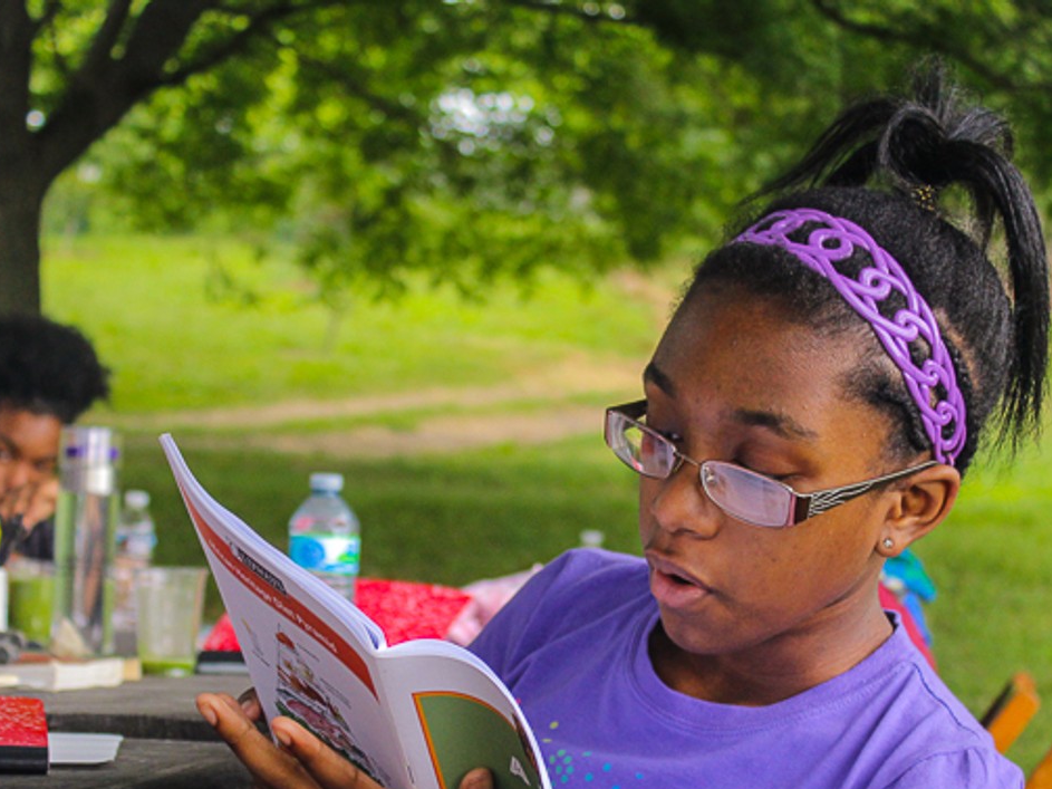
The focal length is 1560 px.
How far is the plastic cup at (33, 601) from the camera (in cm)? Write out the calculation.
Opposite edges: (30, 558), (30, 640)
Real size ≈ 13.4 cm
Size in the image = 640 − 558 = 82 px
Depth = focal length × real size ÷ size in the image = 1560 × 13.4 ÷ 82 = 254.9 cm
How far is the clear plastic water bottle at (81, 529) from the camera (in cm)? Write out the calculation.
Opposite edges: (88, 426), (82, 659)
Real size ≈ 37.8 cm
Size in the image = √((88 − 82)² + (659 − 426)²) = 233 px
Depth = focal length × real size ÷ size in the image = 1560 × 37.8 ÷ 233 = 253.1 cm
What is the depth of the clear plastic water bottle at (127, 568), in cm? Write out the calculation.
Opposite edges: (141, 489), (123, 657)
Real size ≈ 34.6 cm
Size in the image = √((141 − 123)² + (657 − 489)²) = 169 px
Depth = focal length × real size ÷ size in the image = 1560 × 34.6 ÷ 169 = 319.4 cm
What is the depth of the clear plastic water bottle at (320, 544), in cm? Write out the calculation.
Opposite edges: (336, 473), (336, 591)
Real size ≈ 19.9 cm
Size in the image = 591 − 473 = 118 px
Depth = focal length × real size ÷ size in the image = 1560 × 19.9 ÷ 118 = 263.1 cm
